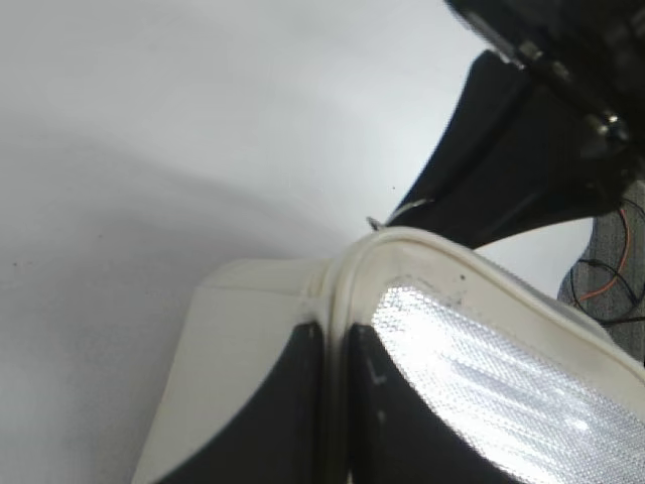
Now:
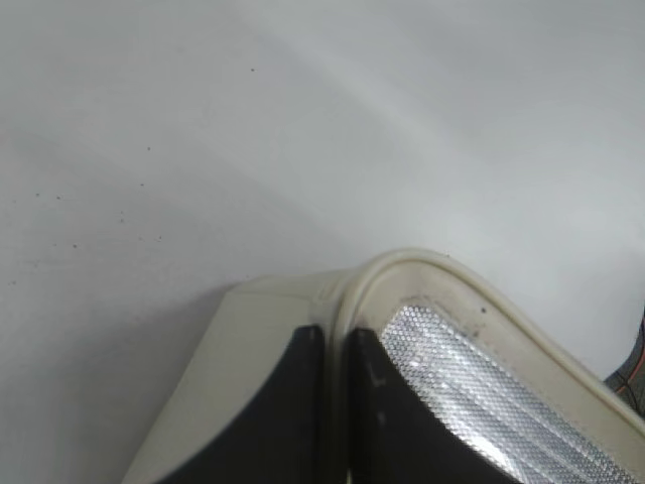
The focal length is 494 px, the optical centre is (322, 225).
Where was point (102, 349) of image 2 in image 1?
[65, 372]
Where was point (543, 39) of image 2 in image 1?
out of view
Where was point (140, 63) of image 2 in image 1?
[28, 79]
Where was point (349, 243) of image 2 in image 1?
[289, 208]
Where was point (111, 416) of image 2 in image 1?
[92, 434]
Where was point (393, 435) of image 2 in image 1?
on the gripper
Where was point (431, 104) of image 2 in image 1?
[340, 50]
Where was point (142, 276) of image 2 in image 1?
[87, 292]
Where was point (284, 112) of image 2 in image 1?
[191, 94]
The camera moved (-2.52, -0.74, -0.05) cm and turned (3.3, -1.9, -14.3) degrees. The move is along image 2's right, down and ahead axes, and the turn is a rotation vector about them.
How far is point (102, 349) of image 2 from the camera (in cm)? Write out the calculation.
Same point in image 1: (65, 372)
Lens distortion: small
Corrected for the turn = (65, 372) rotated by (-3.3, 1.9, 14.3) degrees = (50, 334)
Shift in x = 50 - 102 = -52 px
Pixels from centre = 50 - 322 = -272 px
Depth = (focal length * move right - pixels from centre * move ahead) / shift = (494 * (-2.52) - (-272) * (-0.05)) / (-52) = (-1244.88 - 13.6) / (-52) = -1258.48 / (-52) = 24.2 cm
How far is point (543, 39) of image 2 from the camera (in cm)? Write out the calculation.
Same point in image 1: out of view, so can't triangulate
Depth by eye: about 38.0 cm
